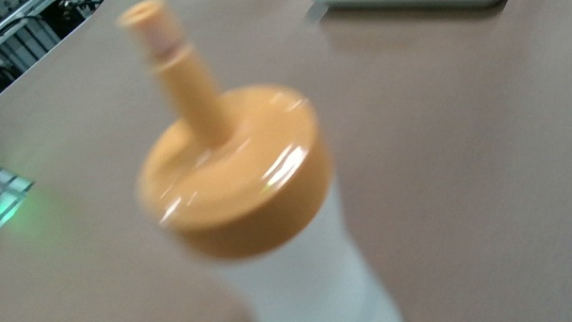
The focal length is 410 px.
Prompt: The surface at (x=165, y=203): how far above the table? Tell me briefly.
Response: It's 160 millimetres up.

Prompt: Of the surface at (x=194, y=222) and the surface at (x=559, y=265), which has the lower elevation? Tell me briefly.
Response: It's the surface at (x=559, y=265).

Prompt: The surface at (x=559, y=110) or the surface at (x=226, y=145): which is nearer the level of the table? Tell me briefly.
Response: The surface at (x=559, y=110) is lower.

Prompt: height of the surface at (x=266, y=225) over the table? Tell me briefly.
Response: Its height is 152 millimetres.

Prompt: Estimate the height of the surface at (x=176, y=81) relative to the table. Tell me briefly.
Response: It's 182 millimetres up.

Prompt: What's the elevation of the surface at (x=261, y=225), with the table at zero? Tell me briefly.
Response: Its height is 153 millimetres.

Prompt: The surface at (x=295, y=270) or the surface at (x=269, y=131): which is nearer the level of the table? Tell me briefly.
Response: It's the surface at (x=295, y=270).

